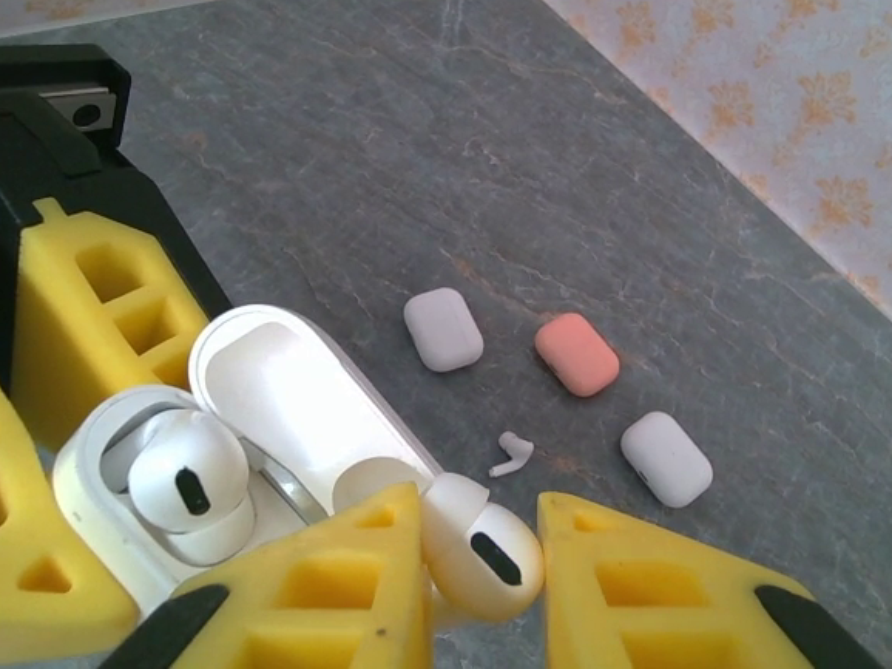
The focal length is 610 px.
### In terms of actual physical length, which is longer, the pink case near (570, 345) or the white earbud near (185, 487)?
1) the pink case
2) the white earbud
1)

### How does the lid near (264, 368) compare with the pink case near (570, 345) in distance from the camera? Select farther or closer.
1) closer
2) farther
1)

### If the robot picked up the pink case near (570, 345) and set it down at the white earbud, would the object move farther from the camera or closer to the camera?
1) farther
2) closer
2)

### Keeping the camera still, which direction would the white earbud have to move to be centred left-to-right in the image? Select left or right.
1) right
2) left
1)

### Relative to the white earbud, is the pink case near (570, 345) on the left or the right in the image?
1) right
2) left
1)

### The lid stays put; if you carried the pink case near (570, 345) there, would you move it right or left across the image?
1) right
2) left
2)

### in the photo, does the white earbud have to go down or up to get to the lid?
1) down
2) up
2)

